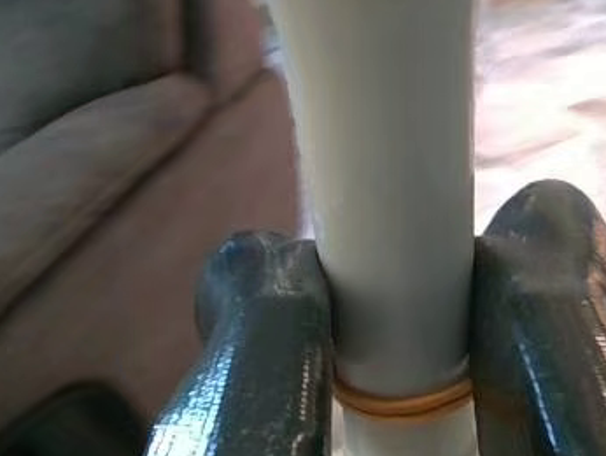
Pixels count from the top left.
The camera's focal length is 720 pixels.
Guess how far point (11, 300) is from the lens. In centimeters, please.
81.0 centimeters

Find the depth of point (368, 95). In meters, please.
0.074 meters

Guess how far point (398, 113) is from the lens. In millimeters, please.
75 millimeters

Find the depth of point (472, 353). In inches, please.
3.6 inches

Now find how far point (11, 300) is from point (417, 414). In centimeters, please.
79.4 centimeters

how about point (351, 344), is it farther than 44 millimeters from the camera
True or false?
True

